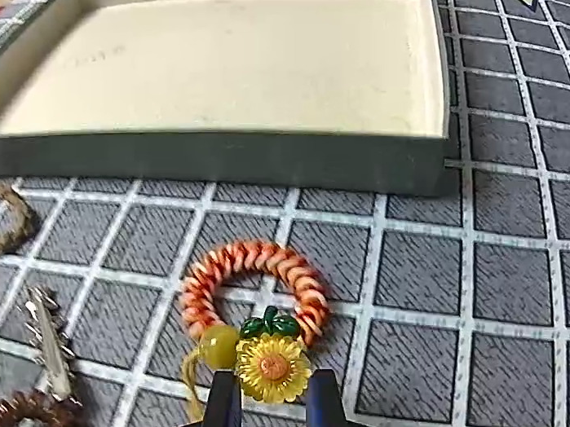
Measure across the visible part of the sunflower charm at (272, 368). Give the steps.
Actual size ≈ 2.3 cm
Edge pixels: (257, 318), (283, 401)
Size in the image = √((283 − 257)² + (401 − 318)²) = 87 px
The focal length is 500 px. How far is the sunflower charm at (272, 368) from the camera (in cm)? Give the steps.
Depth = focal length × actual size ÷ size in the image = 500 × 2.3 ÷ 87 = 13.2 cm
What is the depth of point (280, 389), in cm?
12.3
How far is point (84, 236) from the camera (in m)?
0.23
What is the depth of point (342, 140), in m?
0.20
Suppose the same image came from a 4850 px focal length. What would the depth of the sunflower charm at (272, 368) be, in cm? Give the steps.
Depth = focal length × actual size ÷ size in the image = 4850 × 2.3 ÷ 87 = 128.2 cm
